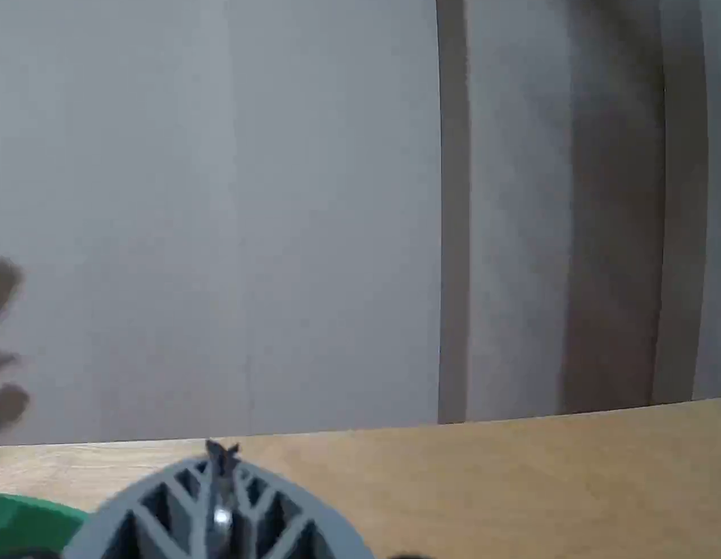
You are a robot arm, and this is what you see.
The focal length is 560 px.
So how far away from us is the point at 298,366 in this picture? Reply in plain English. Approximately 4.7ft.
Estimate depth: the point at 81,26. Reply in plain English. 4.4ft or so.
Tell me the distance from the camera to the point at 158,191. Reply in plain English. The depth is 4.8ft.
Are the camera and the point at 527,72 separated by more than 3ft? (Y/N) Y.
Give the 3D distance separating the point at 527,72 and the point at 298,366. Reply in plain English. That's roughly 3.4ft.
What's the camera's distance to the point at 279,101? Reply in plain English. Close to 4.4ft.
